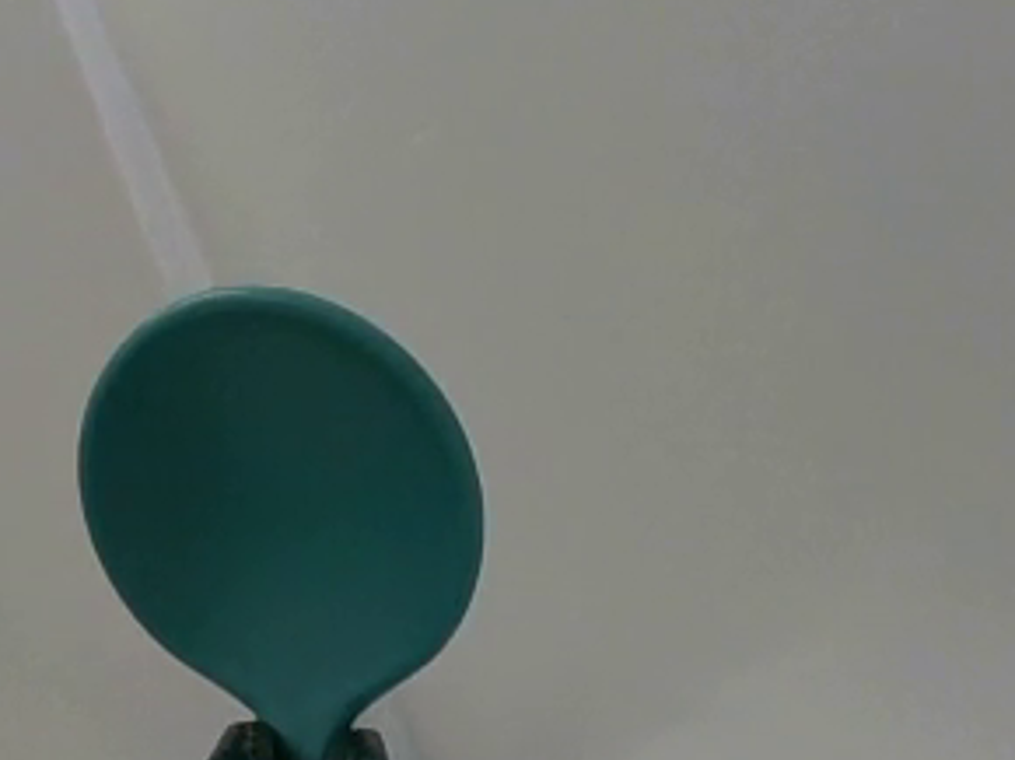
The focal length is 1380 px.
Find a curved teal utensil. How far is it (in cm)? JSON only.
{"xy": [278, 471], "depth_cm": 13.8}
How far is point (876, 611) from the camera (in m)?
0.386
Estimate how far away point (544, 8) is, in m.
0.379
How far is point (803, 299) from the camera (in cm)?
35.3
